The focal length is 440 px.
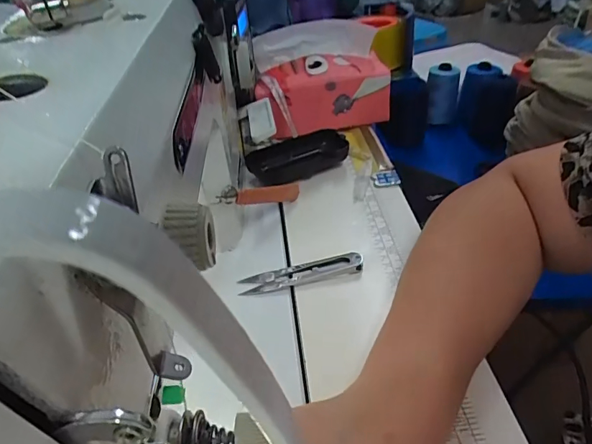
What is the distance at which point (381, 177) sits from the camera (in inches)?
18.41

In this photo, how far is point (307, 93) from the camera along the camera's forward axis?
0.524m

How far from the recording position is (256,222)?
42.7 centimetres

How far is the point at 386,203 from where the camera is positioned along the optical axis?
1.437ft

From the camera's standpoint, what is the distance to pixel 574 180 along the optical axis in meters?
0.282

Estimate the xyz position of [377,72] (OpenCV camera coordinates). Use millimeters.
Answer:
(98, -179, 529)

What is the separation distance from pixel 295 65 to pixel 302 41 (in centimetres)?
2.9

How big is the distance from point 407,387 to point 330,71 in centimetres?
39.7

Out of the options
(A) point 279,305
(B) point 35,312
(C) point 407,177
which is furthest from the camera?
(C) point 407,177

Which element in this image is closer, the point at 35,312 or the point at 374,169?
the point at 35,312

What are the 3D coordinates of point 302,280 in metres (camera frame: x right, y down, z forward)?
(0.006, 0.048, 0.358)

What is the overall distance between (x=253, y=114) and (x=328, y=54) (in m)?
0.142

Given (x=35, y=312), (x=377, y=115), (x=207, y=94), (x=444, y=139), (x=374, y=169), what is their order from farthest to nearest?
1. (x=444, y=139)
2. (x=377, y=115)
3. (x=374, y=169)
4. (x=207, y=94)
5. (x=35, y=312)

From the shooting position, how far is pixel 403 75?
26.01 inches

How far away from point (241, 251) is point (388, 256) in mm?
130

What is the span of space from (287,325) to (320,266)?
0.190ft

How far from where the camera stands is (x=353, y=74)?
517 mm

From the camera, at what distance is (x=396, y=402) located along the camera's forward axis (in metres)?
0.216

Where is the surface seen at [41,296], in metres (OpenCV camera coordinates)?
(-0.047, 0.014, 0.081)

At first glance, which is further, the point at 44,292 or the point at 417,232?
the point at 417,232

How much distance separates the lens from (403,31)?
63.7 centimetres

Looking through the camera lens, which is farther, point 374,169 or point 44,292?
point 374,169

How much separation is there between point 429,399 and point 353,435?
0.164 ft
